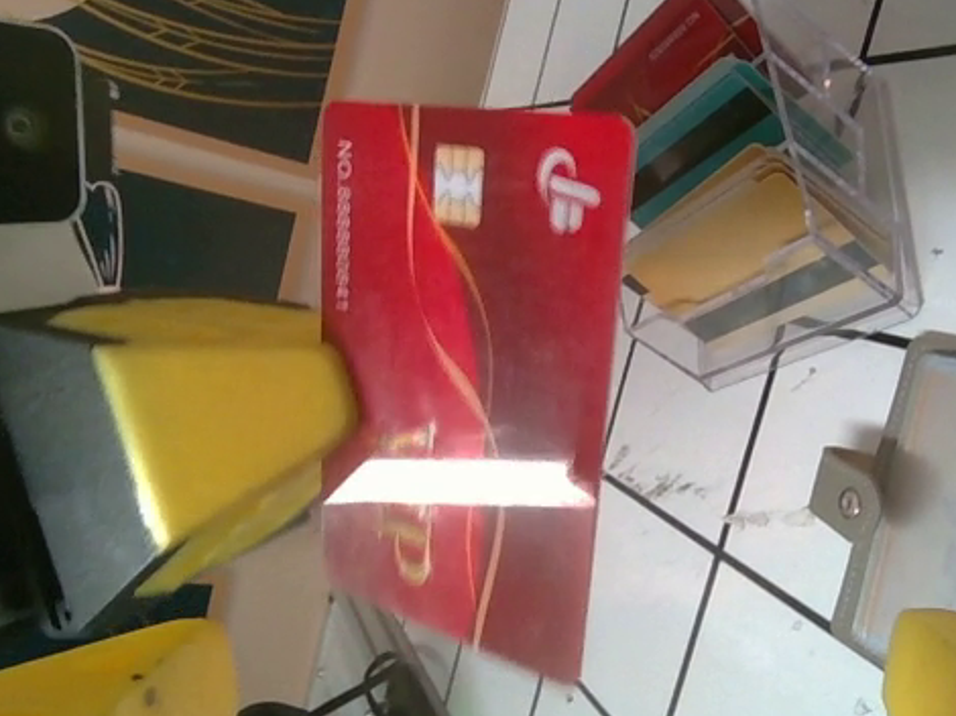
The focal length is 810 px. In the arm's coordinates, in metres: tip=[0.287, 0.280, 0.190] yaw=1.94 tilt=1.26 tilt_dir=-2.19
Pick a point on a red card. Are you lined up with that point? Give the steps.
Red card: pixel (474, 224)
Going straight down, the gripper lands: right of the image
Offset right in the image ≈ -0.002 m
Offset up in the image ≈ 0.059 m
Image right, in the arm's axes = (cos(yaw), sin(yaw)) = (cos(1.94), sin(1.94)) = (-0.361, 0.933)
Image up, in the arm's axes = (-sin(yaw), cos(yaw)) = (-0.933, -0.361)
Move = offset right × image right + offset up × image up = -0.002 × (-0.361, 0.933) + 0.059 × (-0.933, -0.361) = (-0.054, -0.023) m
Goal = tip + move = (0.287, 0.280) + (-0.054, -0.023) = (0.233, 0.257) m
Distance to move = √((-0.054)² + (-0.023)²) = 0.059 m
Lined up (within 0.02 m)? 0.059 ≥ 0.02, so no
